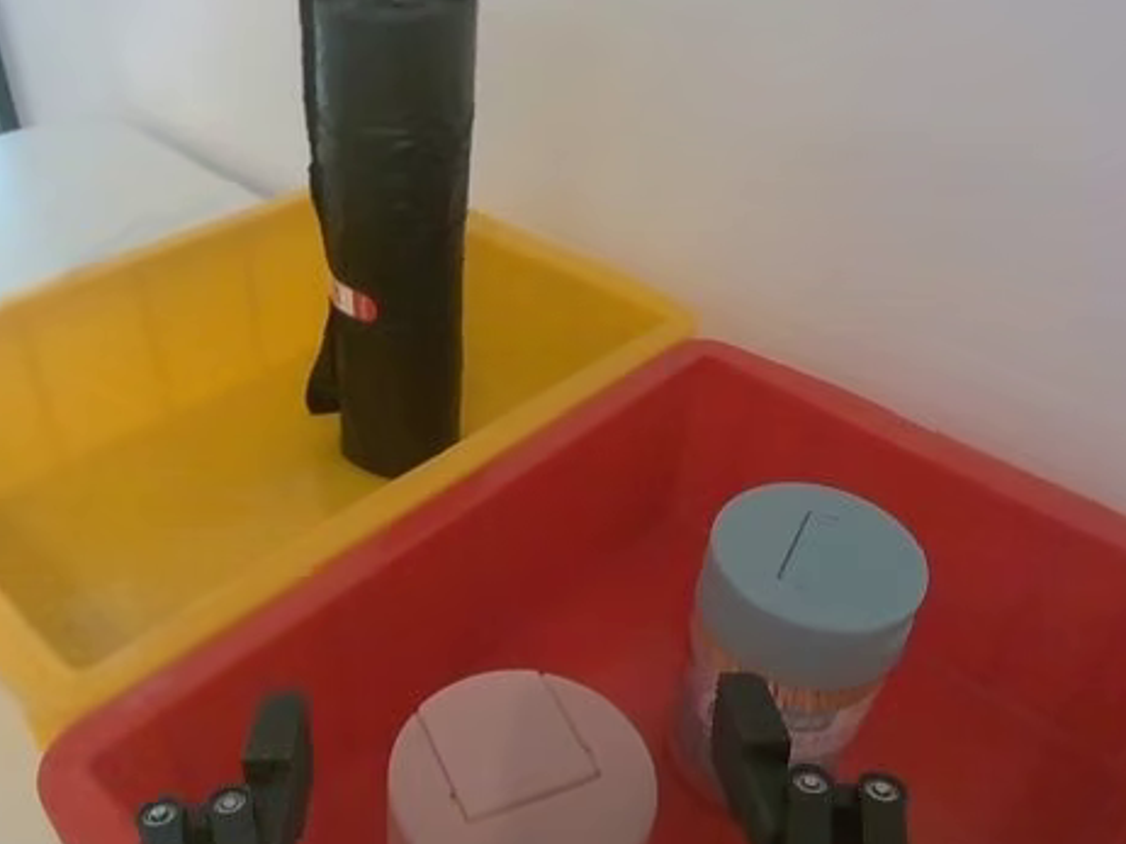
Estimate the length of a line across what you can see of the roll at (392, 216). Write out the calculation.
Physical span ≈ 4.6 cm
Opposite edges: (317, 216), (465, 216)
Span in pixels = 465 - 317 = 148 px
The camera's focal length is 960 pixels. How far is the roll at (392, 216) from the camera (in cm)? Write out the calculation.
Distance from the camera = focal length × physical span / span in pixels = 960 × 4.6 / 148 = 29.8 cm
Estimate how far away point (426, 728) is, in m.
0.18
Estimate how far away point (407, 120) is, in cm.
26.6
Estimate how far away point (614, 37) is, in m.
0.34
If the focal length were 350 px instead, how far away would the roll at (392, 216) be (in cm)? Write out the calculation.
Distance from the camera = focal length × physical span / span in pixels = 350 × 4.6 / 148 = 10.9 cm
